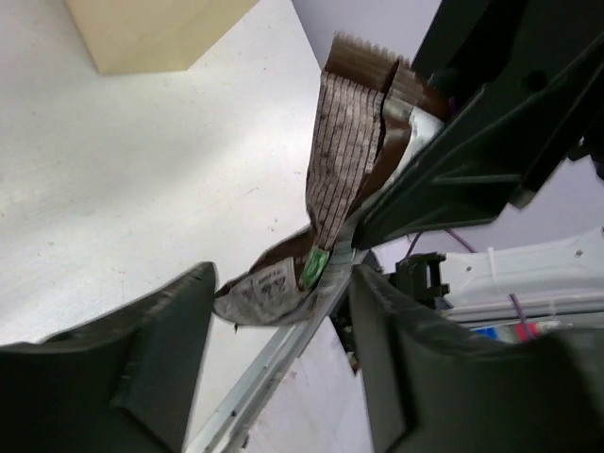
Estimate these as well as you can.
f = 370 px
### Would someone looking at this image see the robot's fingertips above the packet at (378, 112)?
no

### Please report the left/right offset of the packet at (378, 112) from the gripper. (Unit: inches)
right: 1.3 in

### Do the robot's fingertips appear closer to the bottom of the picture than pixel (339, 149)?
yes

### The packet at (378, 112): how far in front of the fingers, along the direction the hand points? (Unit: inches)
~0.8 in

